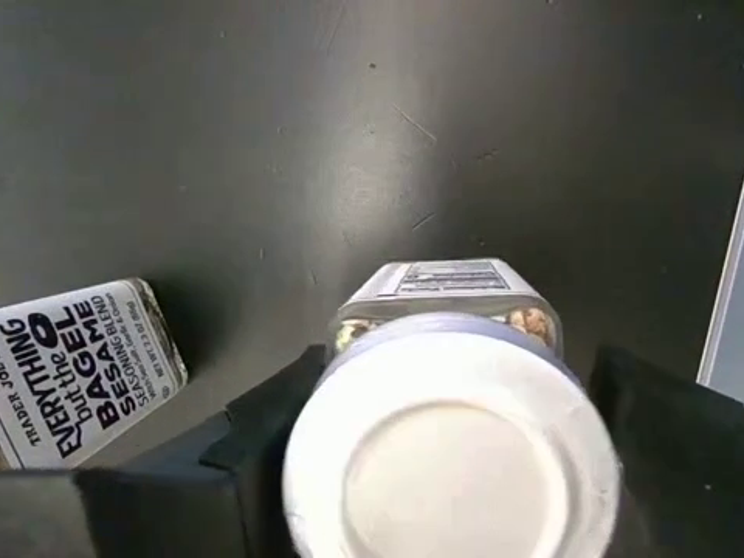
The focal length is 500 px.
Q: Q: how far are the fingertips from the white cap near (323, 464)?
A: 0.048 meters
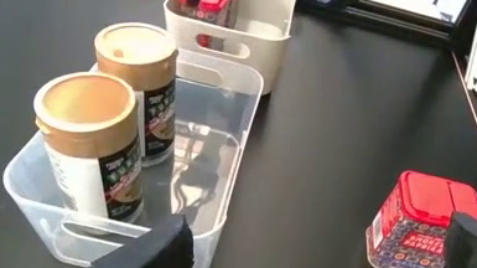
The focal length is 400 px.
Q: Q: how far are the fingertips from the loose red packet?
A: 0.213 meters
